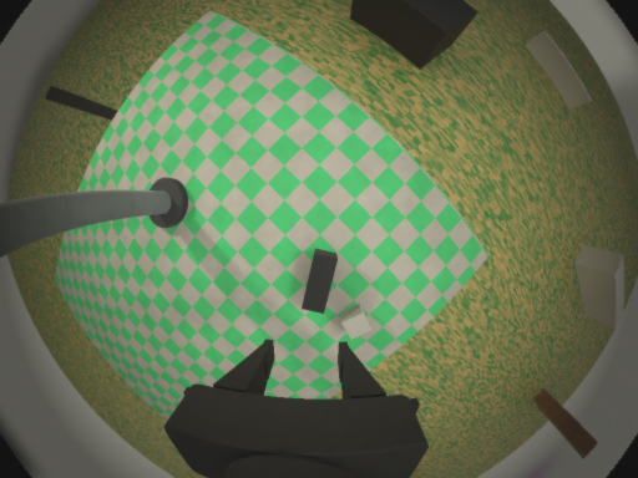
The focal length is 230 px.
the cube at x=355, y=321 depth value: 33.9 cm.
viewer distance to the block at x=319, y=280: 32.2 cm.
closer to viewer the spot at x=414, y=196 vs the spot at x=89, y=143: The spot at x=414, y=196.
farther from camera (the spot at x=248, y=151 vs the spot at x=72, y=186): The spot at x=72, y=186.
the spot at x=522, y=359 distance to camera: 126.0 cm.
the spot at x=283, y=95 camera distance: 33.0 cm.
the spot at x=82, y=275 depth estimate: 39.2 cm.
